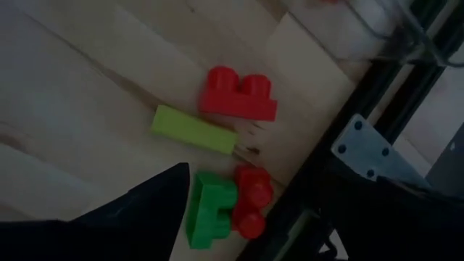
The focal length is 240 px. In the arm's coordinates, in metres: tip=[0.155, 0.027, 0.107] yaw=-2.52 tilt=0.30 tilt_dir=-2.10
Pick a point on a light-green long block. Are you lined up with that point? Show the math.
Light-green long block: at (175, 124)
Spot straight below the gripper: (213, 124)
Offset right in the picture ≈ -0.033 m
Offset up in the picture ≈ 0.002 m
Picture right, in the arm's axes = (cos(yaw), sin(yaw)) = (cos(-2.52), sin(-2.52)) = (-0.813, -0.582)
Picture up, in the arm's axes = (-sin(yaw), cos(yaw)) = (0.582, -0.813)
Move = offset right × picture right + offset up × picture up = -0.033 × (-0.813, -0.582) + 0.002 × (0.582, -0.813) = (0.028, 0.018) m
Goal = tip + move = (0.155, 0.027) + (0.028, 0.018) = (0.183, 0.045) m
Length of the move = √(0.028² + 0.018²) = 0.033 m
Lined up (within 0.02 m)? 0.033 ≥ 0.02, so no
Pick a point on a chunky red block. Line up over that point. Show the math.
Chunky red block: at (229, 98)
Spot straight below the gripper: (213, 124)
Offset right in the picture ≈ 0.011 m
Offset up in the picture ≈ 0.024 m
Picture right, in the arm's axes = (cos(yaw), sin(yaw)) = (cos(-2.52), sin(-2.52)) = (-0.813, -0.582)
Picture up, in the arm's axes = (-sin(yaw), cos(yaw)) = (0.582, -0.813)
Move = offset right × picture right + offset up × picture up = 0.011 × (-0.813, -0.582) + 0.024 × (0.582, -0.813) = (0.005, -0.026) m
Goal = tip + move = (0.155, 0.027) + (0.005, -0.026) = (0.160, 0.001) m
Length of the move = √(0.005² + (-0.026)²) = 0.026 m
Lined up to begin with (within 0.02 m)? 0.026 ≥ 0.02, so no
